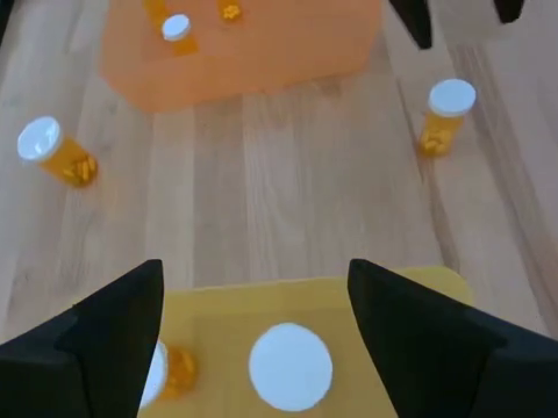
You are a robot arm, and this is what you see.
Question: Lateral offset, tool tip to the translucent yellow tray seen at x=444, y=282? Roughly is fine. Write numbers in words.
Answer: Four inches to the right

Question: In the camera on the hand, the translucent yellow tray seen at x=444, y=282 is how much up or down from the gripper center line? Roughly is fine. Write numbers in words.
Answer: Two inches down

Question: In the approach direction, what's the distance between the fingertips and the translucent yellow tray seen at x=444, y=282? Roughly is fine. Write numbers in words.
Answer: Three inches

